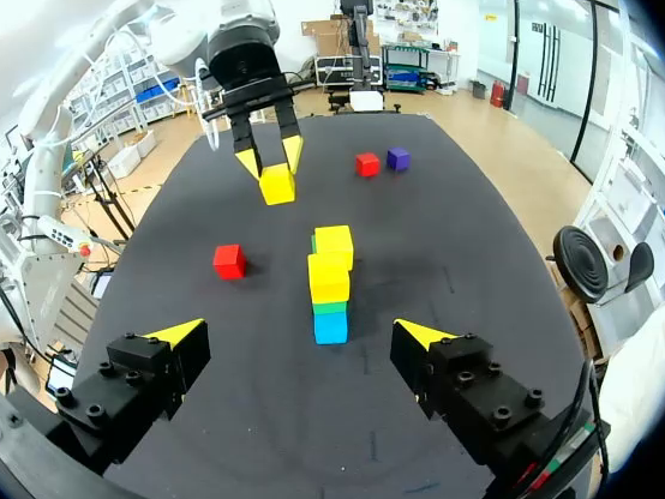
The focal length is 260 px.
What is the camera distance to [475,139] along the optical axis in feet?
7.327

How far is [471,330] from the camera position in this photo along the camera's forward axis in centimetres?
23.9

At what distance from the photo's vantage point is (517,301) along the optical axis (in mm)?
253

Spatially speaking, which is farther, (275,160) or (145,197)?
(145,197)

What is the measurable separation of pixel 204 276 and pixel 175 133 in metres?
3.567

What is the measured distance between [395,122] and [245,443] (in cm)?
70.0

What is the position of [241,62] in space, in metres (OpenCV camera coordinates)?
(-0.085, -0.182, 0.187)

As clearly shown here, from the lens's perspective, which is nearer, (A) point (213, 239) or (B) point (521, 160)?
(A) point (213, 239)

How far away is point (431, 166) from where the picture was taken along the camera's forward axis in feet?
1.477

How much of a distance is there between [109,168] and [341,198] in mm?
3101

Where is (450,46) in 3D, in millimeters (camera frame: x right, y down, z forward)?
(2242, -3547, 3063)

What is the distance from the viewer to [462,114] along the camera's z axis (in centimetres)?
274.0

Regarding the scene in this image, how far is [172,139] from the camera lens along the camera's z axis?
2623 mm

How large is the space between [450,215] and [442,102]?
3.718 m

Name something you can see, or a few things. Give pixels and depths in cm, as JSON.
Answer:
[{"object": "purple cube", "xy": [397, 158], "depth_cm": 42.1}]

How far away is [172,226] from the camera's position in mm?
367

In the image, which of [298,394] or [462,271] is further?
[462,271]

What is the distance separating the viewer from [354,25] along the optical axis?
5.406 feet
